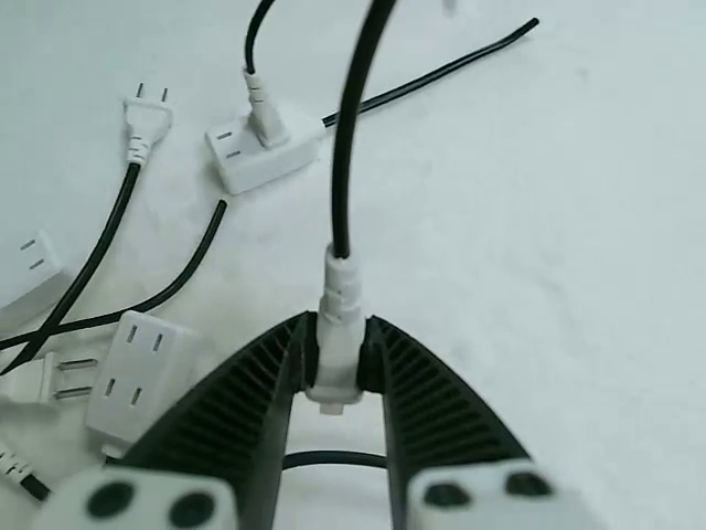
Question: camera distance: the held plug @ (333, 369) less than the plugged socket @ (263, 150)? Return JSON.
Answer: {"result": true}

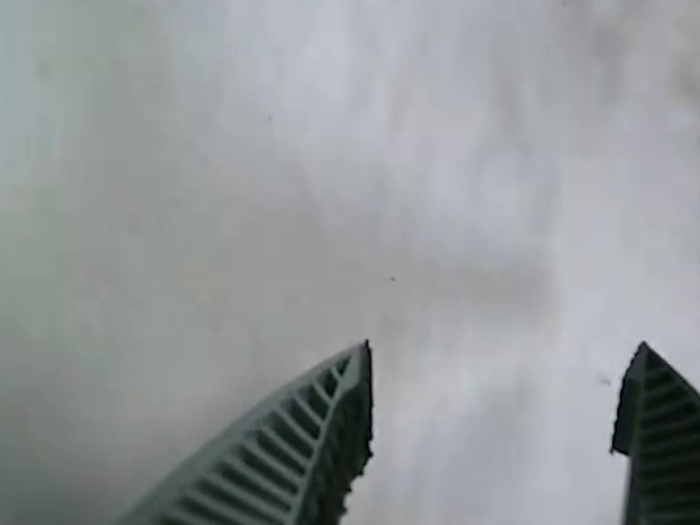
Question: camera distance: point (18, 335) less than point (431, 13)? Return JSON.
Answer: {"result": false}

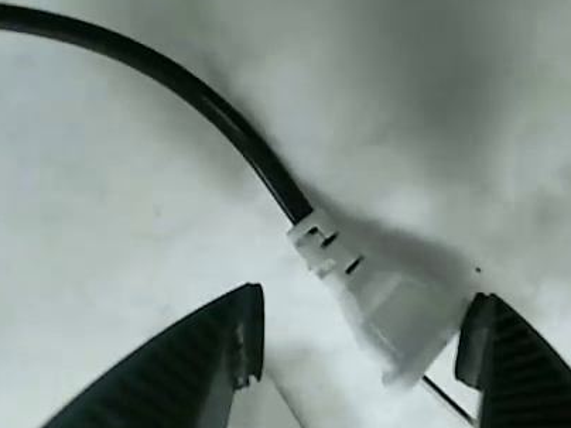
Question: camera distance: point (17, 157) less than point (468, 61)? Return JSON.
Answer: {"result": false}

